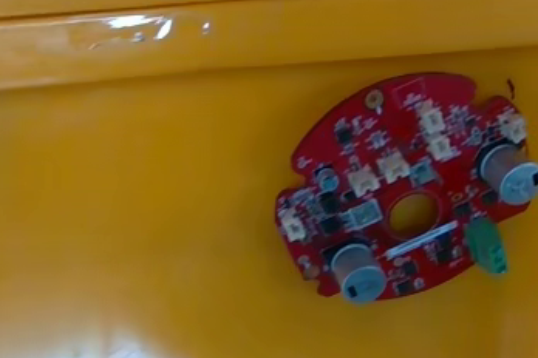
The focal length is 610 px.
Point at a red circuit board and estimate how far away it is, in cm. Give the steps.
Location: (353, 170)
Edges: (286, 244), (523, 125)
Apparent span = sqrt((523 - 286)^2 + (244 - 125)^2) = 265 px
Physical span: about 9.1 cm
Distance = focal length * physical span / apparent span = 610 * 9.1 / 265 = 20.9 cm
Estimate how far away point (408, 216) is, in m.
0.223
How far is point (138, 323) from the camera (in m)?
0.231
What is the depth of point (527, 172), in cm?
20.1
